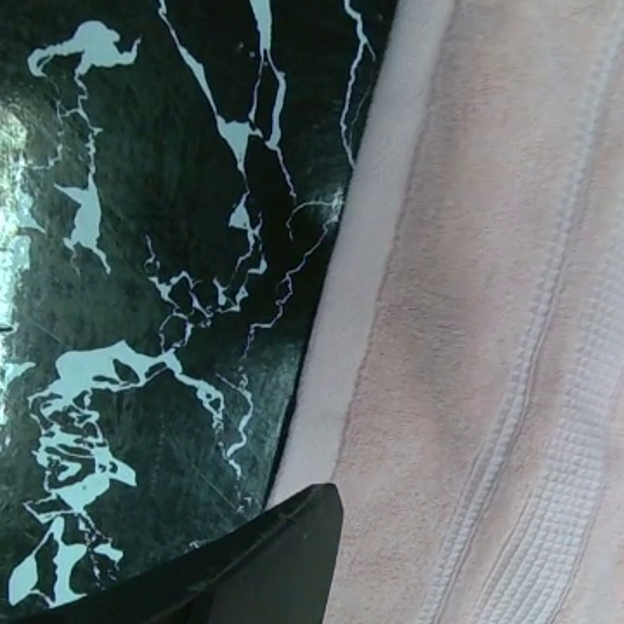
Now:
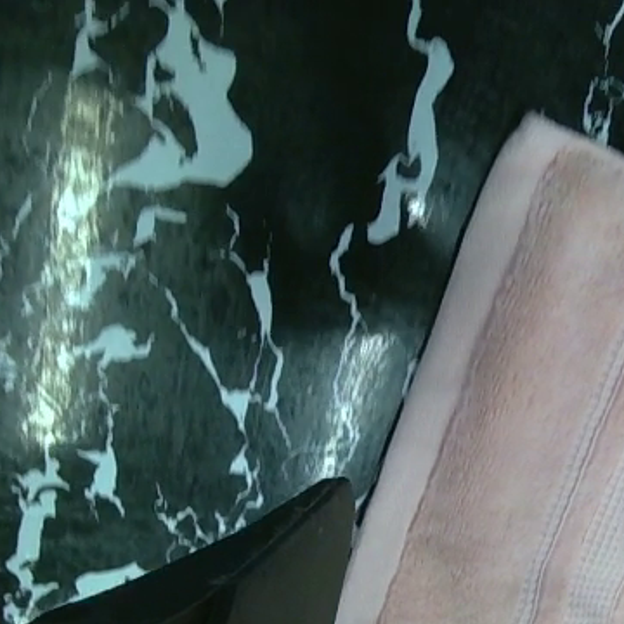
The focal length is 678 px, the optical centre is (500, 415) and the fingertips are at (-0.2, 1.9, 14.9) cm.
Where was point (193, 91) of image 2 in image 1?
out of view
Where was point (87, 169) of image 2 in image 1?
out of view
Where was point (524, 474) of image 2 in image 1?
[503, 221]
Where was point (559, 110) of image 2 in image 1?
out of view
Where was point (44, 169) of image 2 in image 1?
out of view
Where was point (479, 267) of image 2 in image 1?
out of view
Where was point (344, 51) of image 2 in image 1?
out of view
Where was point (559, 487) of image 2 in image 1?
[547, 252]
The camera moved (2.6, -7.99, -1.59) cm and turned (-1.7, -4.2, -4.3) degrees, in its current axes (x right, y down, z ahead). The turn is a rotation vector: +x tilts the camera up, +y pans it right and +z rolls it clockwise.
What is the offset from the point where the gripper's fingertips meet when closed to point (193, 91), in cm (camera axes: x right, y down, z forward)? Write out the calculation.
Match in image 1: out of view, so can't triangulate
Depth by eye ~ 15.7 cm
Right of the camera = (x - centre x) * depth / focal length = (193 - 500) * 15.7 / 678 = -7.1 cm
Down from the camera = (y - centre y) * depth / focal length = (91 - 415) * 15.7 / 678 = -7.5 cm
Offset = (right, down, depth) - fingertips = (-7.1, -7.5, 15.7) - (-0.2, 1.9, 14.9) = (-6.9, -9.4, 0.8) cm
Between the fingers? no
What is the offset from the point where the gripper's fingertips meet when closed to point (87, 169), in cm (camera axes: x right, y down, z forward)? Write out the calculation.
Match in image 1: out of view, so can't triangulate
Depth by eye ~ 15.7 cm
Right of the camera ~ -9.7 cm
Down from the camera ~ -5.8 cm
Offset = (right, down, depth) - fingertips = (-9.7, -5.8, 15.7) - (-0.2, 1.9, 14.9) = (-9.5, -7.7, 0.8) cm
Between the fingers? no
